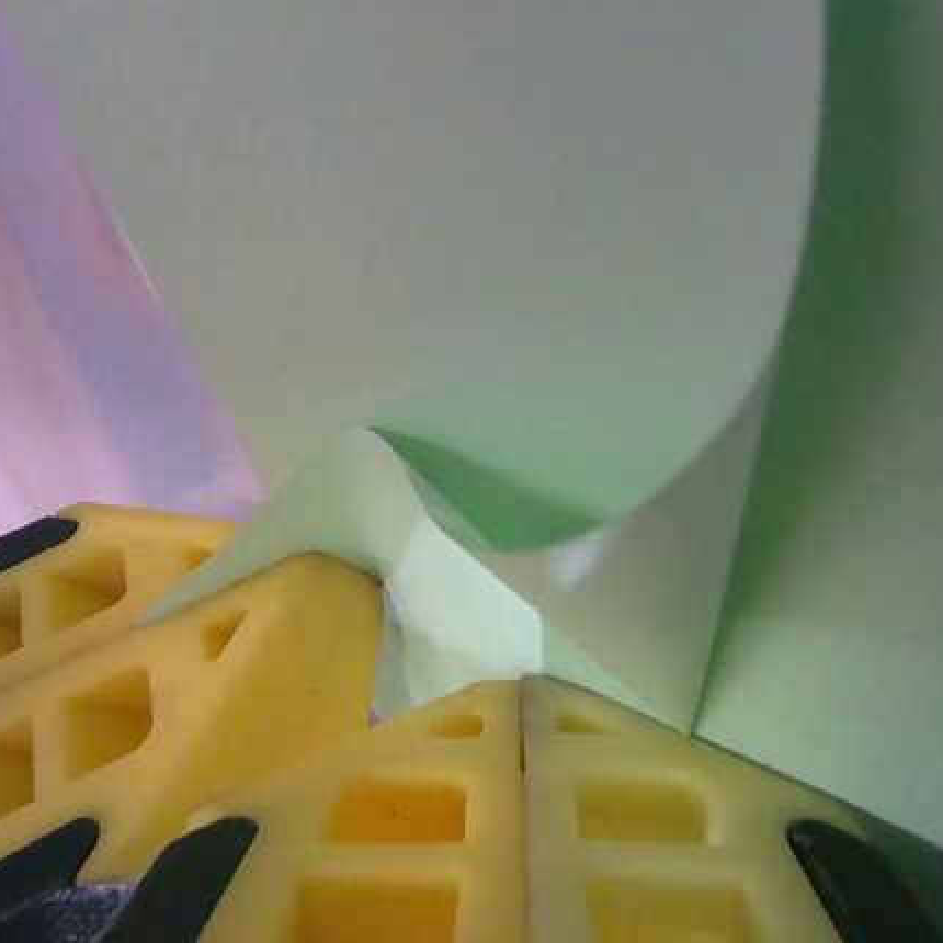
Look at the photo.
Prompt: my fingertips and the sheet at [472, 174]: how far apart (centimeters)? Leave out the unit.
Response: 6.0

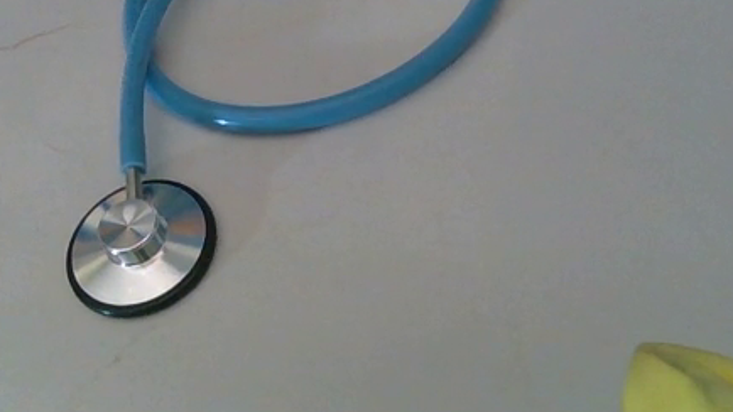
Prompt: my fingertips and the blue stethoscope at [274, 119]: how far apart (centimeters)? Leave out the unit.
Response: 12.8

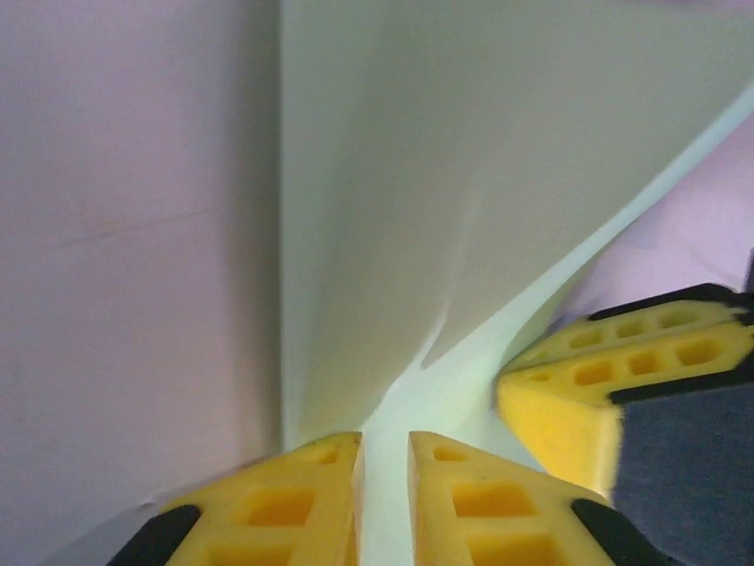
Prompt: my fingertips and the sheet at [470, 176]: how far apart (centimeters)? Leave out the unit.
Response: 6.4

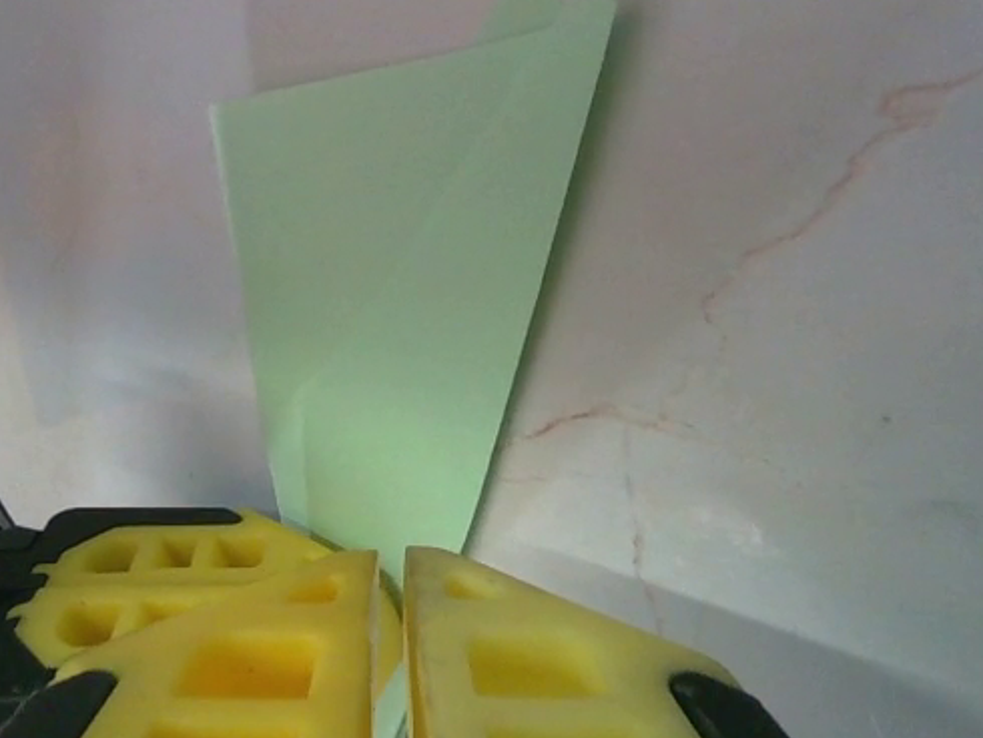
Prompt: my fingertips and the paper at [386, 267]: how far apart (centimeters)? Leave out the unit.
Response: 5.5

